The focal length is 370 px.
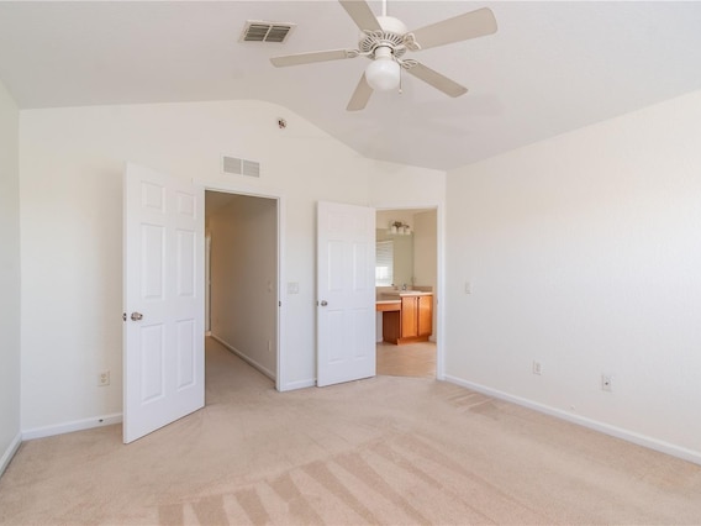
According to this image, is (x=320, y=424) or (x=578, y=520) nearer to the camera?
(x=578, y=520)

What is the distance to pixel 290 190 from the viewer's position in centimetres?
384

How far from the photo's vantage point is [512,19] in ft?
6.50

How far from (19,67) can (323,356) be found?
316 cm

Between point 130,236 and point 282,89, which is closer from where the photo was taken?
point 130,236

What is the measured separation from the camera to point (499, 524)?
1.76m

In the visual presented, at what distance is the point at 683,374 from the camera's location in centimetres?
234

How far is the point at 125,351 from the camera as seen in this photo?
269cm

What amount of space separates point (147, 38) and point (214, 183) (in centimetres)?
131

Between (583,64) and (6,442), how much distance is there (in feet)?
14.0

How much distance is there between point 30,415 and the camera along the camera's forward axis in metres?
2.78

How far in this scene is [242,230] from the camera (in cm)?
519

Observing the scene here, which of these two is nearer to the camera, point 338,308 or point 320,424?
point 320,424

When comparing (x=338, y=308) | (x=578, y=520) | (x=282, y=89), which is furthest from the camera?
(x=338, y=308)

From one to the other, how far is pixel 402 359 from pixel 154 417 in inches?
120

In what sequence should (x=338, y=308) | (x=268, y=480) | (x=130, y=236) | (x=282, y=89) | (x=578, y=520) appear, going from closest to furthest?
(x=578, y=520), (x=268, y=480), (x=130, y=236), (x=282, y=89), (x=338, y=308)

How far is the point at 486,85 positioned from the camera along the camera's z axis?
2.59m

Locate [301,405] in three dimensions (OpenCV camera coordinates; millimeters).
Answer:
(-428, 1272, 3364)

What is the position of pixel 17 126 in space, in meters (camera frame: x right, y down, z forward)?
(-2.33, -0.96, 2.75)

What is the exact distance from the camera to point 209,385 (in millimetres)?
3978

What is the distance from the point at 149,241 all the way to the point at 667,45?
3.50 meters

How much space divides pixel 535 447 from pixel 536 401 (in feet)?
2.53

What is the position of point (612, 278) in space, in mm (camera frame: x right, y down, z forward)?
(1949, 114, 2685)
